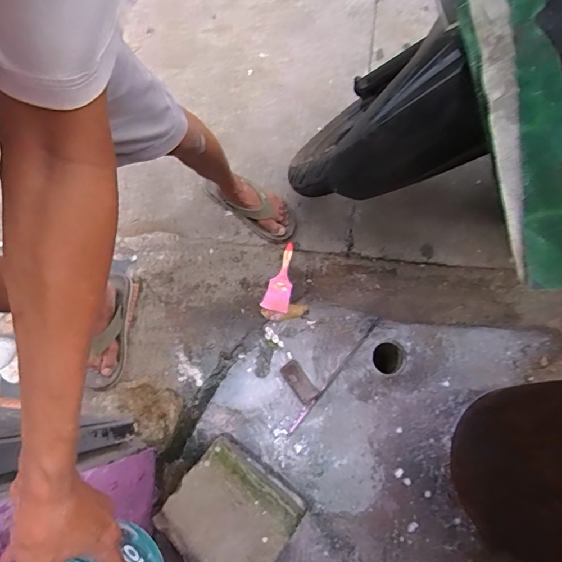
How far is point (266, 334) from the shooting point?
106.9cm

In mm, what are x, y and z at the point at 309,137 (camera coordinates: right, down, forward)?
(79, -398, 1135)

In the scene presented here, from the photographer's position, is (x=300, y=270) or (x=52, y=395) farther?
(x=300, y=270)

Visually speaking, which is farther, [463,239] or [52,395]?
[463,239]

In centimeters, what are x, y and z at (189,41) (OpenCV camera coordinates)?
(-27.8, -72.9, 124.8)

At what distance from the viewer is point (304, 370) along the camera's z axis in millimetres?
1056

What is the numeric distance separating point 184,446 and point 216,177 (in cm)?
64.6

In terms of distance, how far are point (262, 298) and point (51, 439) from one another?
81.0 centimetres

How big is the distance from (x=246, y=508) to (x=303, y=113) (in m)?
1.011

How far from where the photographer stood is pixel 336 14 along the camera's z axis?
1.239 meters

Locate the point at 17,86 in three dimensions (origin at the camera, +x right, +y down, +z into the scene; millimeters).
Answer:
(-132, -97, 206)

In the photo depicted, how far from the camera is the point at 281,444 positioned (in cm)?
101.1

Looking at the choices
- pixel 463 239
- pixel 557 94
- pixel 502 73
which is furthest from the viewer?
pixel 463 239

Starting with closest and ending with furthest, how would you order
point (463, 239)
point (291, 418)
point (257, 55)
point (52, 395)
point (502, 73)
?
point (52, 395) < point (502, 73) < point (291, 418) < point (463, 239) < point (257, 55)

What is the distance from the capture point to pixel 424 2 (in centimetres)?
116.3

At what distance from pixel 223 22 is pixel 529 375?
1340mm

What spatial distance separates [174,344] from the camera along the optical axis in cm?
103.1

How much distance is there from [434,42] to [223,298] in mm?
749

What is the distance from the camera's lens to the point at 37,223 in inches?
9.74

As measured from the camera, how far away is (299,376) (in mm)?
1027

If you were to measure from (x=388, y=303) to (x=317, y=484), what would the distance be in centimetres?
48.6

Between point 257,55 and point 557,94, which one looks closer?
point 557,94

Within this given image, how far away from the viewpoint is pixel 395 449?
3.295 feet
